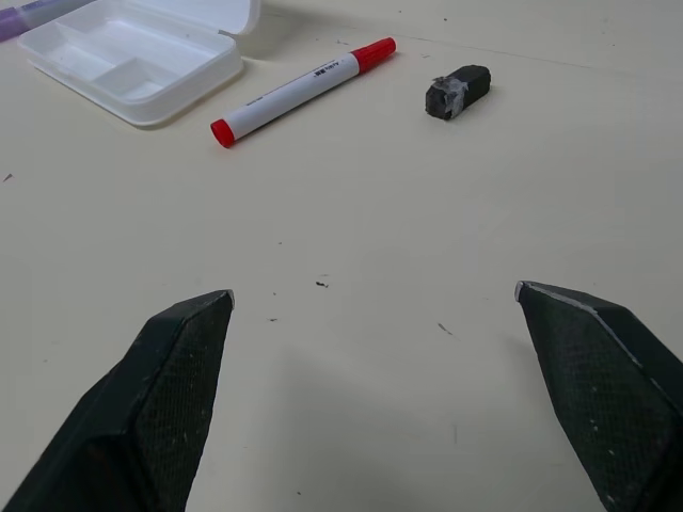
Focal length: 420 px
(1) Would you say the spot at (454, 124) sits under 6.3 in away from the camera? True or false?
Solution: False.
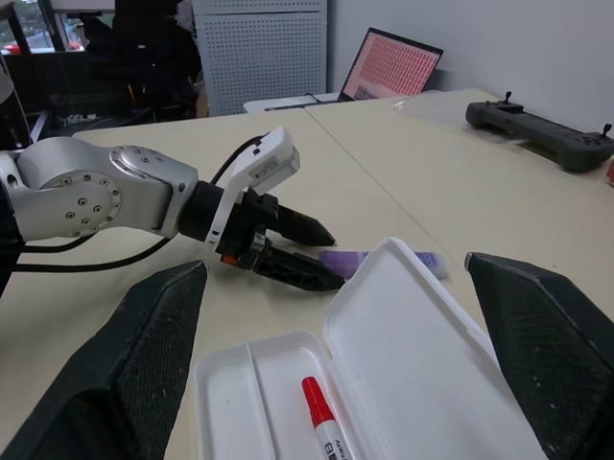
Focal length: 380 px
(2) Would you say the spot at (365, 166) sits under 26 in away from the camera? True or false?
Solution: True.
